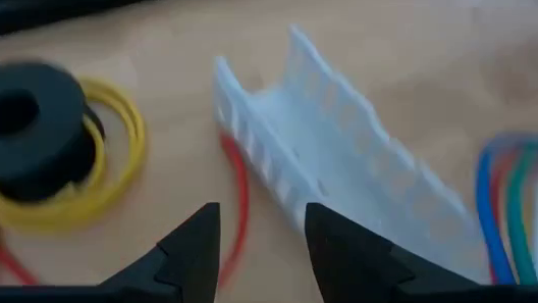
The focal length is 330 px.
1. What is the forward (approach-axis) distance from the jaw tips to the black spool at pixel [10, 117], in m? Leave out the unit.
0.067
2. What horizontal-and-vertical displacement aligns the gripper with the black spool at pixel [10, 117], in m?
left 0.125, up 0.019
